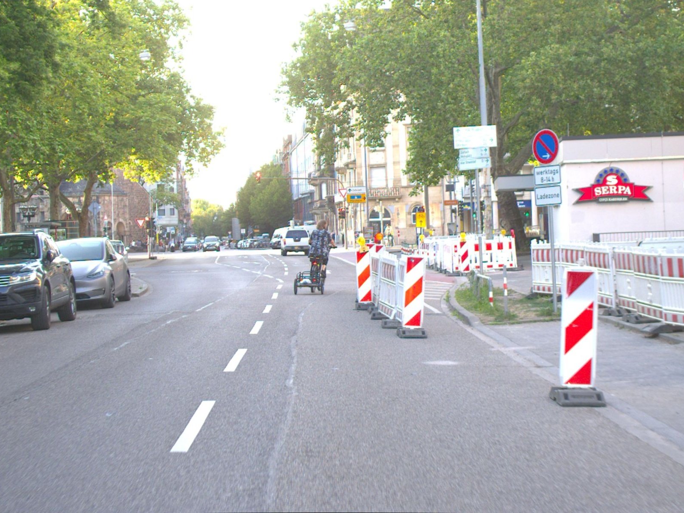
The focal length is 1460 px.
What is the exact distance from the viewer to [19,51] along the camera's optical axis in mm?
32440

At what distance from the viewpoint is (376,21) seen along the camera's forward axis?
63.2 metres

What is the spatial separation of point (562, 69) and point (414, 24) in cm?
659

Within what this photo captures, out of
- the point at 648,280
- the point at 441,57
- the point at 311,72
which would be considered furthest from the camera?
the point at 311,72

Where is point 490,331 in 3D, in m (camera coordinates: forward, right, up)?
(22.49, 2.27, -1.14)

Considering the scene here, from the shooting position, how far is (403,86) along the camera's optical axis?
66594mm

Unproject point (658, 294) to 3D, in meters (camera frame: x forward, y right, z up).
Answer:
(21.07, 4.53, -0.55)

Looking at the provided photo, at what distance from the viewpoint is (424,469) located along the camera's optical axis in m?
9.35

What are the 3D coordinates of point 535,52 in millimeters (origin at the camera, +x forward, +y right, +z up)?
(65737, 8650, 9083)

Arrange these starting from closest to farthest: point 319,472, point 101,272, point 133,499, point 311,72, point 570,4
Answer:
point 133,499
point 319,472
point 101,272
point 570,4
point 311,72

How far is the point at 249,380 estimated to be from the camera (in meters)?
15.0

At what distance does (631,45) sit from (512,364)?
1741 inches

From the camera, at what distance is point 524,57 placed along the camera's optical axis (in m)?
65.1

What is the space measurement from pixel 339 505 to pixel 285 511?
0.31 metres

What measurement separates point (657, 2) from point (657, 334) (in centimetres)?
4394

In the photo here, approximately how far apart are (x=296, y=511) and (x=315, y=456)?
2016 millimetres

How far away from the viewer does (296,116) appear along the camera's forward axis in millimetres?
71034

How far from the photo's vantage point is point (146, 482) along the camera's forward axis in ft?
28.9

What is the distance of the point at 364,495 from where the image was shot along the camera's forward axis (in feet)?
27.5

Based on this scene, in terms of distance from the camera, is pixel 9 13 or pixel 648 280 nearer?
pixel 648 280

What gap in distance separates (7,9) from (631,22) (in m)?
32.7

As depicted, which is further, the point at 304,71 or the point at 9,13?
the point at 304,71

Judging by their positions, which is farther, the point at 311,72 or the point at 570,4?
the point at 311,72
